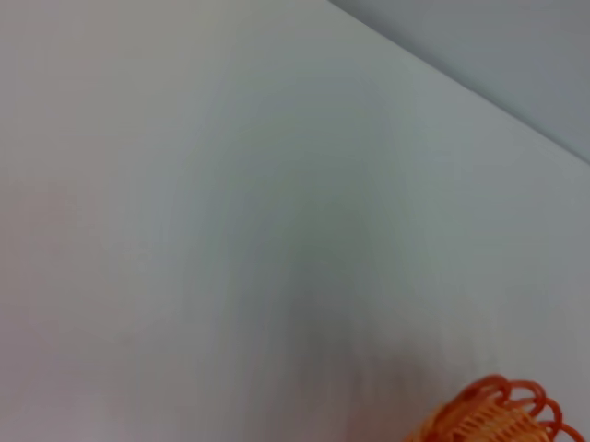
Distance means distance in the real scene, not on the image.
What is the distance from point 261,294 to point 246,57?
0.12m

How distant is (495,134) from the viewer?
41.7cm

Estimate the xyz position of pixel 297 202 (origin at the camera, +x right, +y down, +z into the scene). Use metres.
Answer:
(0.004, -0.011, 0.281)

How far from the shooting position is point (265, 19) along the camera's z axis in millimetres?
308

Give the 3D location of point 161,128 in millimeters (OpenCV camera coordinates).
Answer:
(-56, -42, 247)

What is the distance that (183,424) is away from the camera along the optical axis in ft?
0.69

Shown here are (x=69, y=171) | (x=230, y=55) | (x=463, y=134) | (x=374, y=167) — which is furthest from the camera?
(x=463, y=134)

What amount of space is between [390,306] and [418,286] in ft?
0.09

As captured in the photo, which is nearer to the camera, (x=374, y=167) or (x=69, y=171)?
(x=69, y=171)

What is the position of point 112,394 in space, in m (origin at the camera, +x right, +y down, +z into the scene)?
(-0.062, 0.060, 0.200)

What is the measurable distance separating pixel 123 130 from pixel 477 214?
0.24 metres

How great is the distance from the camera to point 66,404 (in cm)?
19.1

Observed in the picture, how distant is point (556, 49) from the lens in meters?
0.36

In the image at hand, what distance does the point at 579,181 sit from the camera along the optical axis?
1.562 feet

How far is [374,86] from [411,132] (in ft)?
0.12

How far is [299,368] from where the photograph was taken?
0.25 meters

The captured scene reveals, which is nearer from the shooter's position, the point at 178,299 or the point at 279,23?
the point at 178,299

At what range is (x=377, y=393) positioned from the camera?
0.897 feet

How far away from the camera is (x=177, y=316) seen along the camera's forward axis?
0.735ft

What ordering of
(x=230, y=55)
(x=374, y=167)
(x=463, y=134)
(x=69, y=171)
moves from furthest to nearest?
1. (x=463, y=134)
2. (x=374, y=167)
3. (x=230, y=55)
4. (x=69, y=171)

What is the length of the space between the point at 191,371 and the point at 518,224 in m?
0.27

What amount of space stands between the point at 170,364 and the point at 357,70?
0.21m

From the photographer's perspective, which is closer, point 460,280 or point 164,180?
point 164,180
